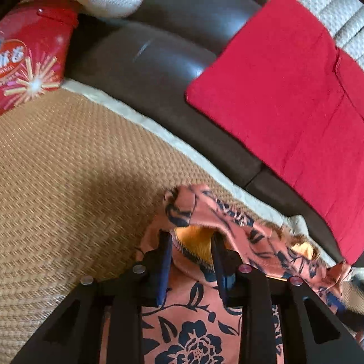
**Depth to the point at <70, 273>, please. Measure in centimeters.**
About 14cm.

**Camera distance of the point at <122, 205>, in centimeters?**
Maybe 22cm.

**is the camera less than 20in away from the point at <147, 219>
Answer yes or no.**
yes

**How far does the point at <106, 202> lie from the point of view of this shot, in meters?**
The point at <106, 202> sits about 0.21m away.

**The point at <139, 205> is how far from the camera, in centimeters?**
Roughly 23cm.

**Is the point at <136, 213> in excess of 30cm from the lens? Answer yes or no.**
no

